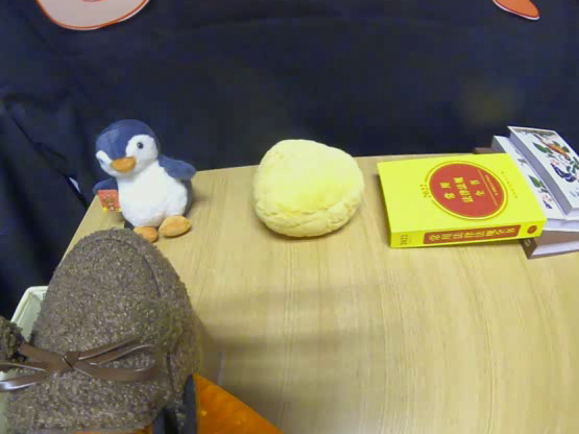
Query: What depth does the camera see the wooden table at x=439, y=353 at? (in millimeters) Answer in a sentence.
Result: Along the camera's viewing axis, the wooden table at x=439, y=353 is 377mm out.
Query: Camera-to-round yellow cushion at x=307, y=186 range? (in millimeters) Answer in a sentence.
Result: The round yellow cushion at x=307, y=186 appears at a camera distance of 475mm.
Query: Is the penguin plush toy at x=144, y=178 less than 300mm out from the lens? Answer yes or no.
Result: no
